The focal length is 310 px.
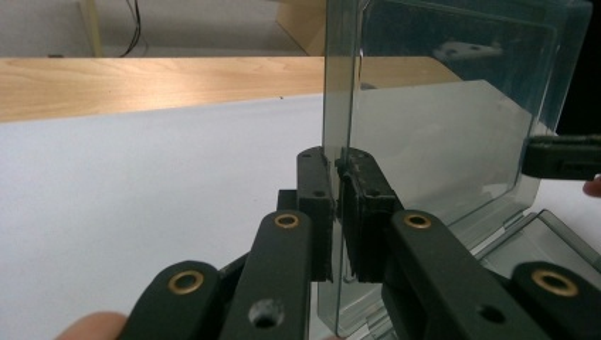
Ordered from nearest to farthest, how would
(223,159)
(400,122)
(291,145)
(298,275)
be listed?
(298,275), (400,122), (223,159), (291,145)

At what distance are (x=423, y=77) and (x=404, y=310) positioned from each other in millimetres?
127

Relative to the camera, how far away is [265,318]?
0.159ft

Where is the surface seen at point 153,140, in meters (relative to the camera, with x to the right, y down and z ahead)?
(-0.097, -0.019, 0.204)

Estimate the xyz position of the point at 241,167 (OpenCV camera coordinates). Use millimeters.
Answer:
(-39, -1, 212)

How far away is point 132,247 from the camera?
0.154 m

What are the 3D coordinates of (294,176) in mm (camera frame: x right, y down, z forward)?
(-3, 5, 221)

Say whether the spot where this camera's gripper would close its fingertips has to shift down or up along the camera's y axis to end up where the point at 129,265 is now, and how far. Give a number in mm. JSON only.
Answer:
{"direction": "down", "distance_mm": 40}

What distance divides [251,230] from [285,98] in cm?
14.6

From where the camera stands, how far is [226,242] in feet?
0.559

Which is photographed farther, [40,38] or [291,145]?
[40,38]

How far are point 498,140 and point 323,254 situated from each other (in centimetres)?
18.2

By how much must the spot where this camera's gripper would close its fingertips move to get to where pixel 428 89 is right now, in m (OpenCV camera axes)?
(0.058, -0.049, 0.050)

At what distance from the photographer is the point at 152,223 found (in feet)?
0.542

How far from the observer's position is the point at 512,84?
19.8cm

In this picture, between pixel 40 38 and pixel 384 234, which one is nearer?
pixel 384 234

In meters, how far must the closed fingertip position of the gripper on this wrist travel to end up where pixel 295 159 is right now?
0.123

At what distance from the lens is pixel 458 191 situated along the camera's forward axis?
19.9 cm

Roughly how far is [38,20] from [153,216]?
5.775 feet

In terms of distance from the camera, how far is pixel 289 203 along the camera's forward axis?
0.092m

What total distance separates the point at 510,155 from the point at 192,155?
222 mm

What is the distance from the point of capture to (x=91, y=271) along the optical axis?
14.1 centimetres

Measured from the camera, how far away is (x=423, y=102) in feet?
0.535

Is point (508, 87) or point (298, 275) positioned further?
point (508, 87)

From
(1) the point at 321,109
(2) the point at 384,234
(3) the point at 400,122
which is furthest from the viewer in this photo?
(1) the point at 321,109

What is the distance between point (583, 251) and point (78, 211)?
311mm

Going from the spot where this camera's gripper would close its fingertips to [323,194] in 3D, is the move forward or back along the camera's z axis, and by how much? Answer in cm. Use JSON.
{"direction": "back", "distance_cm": 2.9}
